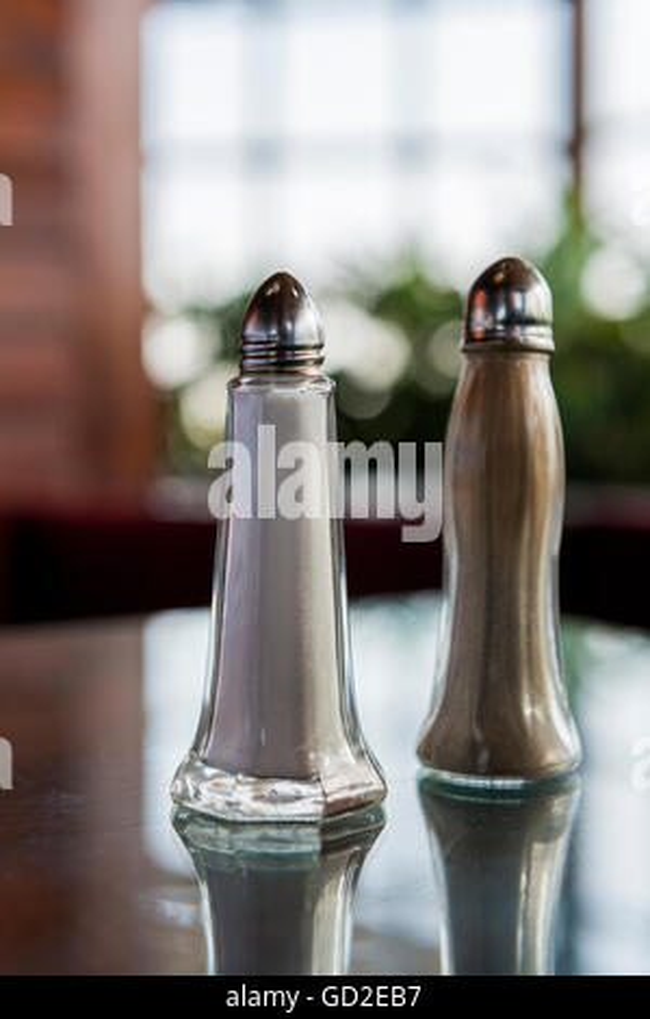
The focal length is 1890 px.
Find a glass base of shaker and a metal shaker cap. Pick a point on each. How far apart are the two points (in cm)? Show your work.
Glass base of shaker: at (267, 796), depth ~ 38.7 cm
Metal shaker cap: at (280, 328), depth ~ 38.9 cm
Difference across the image ~ 9.6 cm
Depth difference = 38.9 - 38.7 = 0.2 cm
Distance = sqrt(difference across the image**2 + depth difference**2) = sqrt(9.6**2 + 0.2**2) = 9.6 cm
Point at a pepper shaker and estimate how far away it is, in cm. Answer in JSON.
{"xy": [501, 549], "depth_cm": 42.8}
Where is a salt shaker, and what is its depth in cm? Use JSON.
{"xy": [280, 599], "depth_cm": 40.2}
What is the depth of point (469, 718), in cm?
42.3
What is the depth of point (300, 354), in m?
0.392
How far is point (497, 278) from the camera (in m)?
0.415
